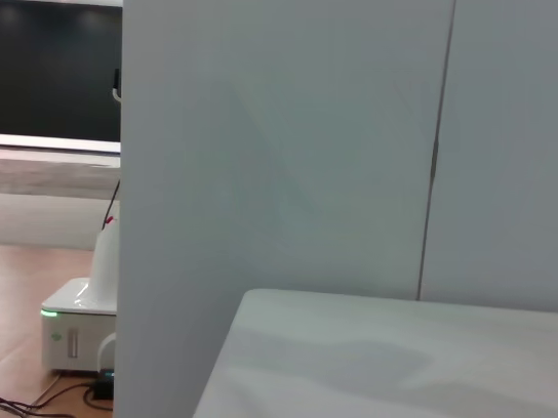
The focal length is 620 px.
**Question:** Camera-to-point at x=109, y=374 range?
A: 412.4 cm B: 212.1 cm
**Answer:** B

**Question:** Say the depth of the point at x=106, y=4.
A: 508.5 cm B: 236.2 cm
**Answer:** A

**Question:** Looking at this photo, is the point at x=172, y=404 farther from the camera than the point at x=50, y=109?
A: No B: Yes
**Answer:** A

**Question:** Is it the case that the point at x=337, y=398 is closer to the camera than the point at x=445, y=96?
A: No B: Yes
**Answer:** B

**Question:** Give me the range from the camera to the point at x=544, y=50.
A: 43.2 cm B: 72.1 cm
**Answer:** B

